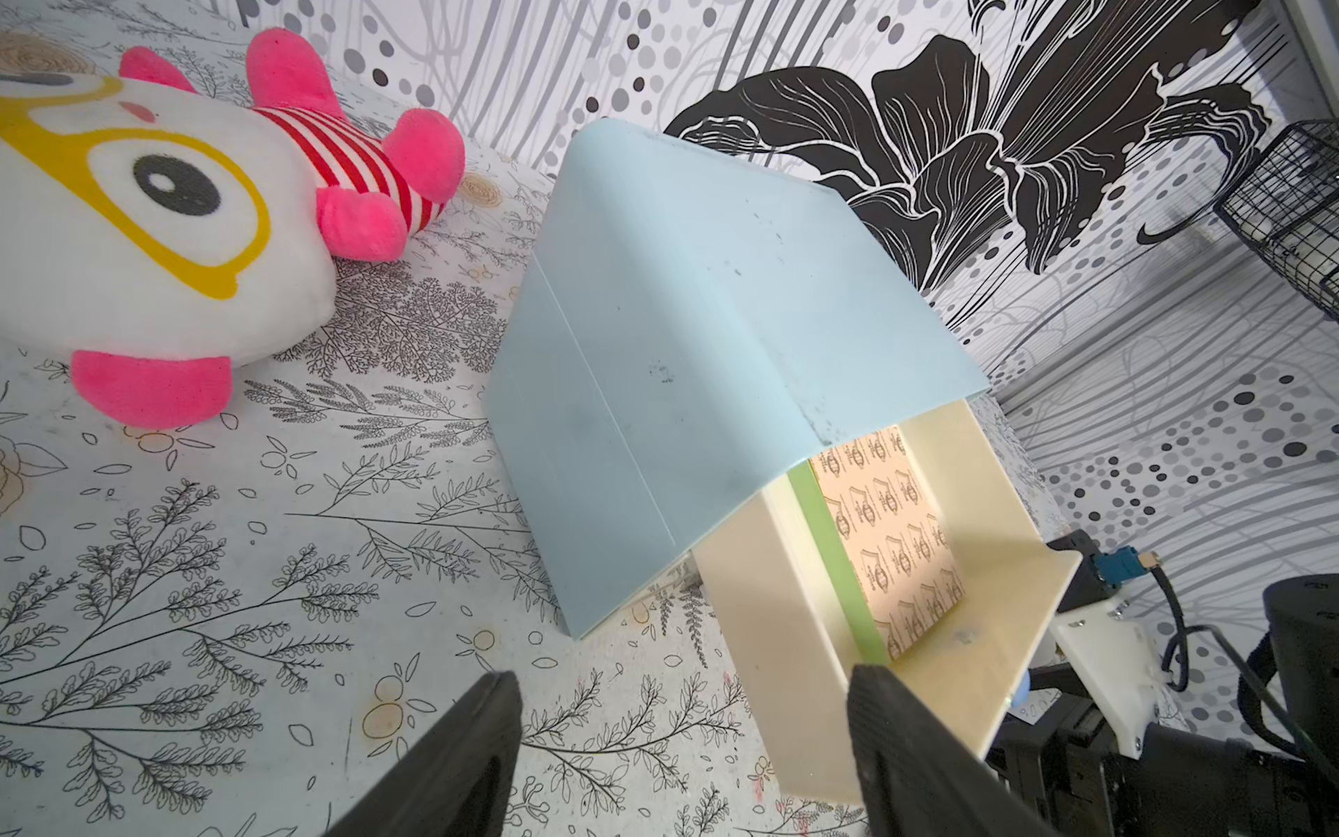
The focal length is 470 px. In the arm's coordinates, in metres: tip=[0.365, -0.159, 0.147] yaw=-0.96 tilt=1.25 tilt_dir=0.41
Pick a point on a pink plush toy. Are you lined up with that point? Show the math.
Pink plush toy: at (392, 178)
Going straight down, the gripper lands at: (498, 774)
Gap right in the picture ≈ -0.128 m
Gap up in the picture ≈ 0.231 m
Picture right, in the arm's axes = (cos(yaw), sin(yaw)) = (cos(-0.96), sin(-0.96)) = (0.574, -0.819)
Picture up, in the arm's axes = (-sin(yaw), cos(yaw)) = (0.819, 0.574)
Move = gap right × picture right + gap up × picture up = -0.128 × (0.574, -0.819) + 0.231 × (0.819, 0.574) = (0.116, 0.237) m
New position = tip + move = (0.365, -0.159) + (0.116, 0.237) = (0.481, 0.078) m
Length of the move = √(0.116² + 0.237²) = 0.264 m
Lined up (within 0.02 m)? 0.264 ≥ 0.02, so no
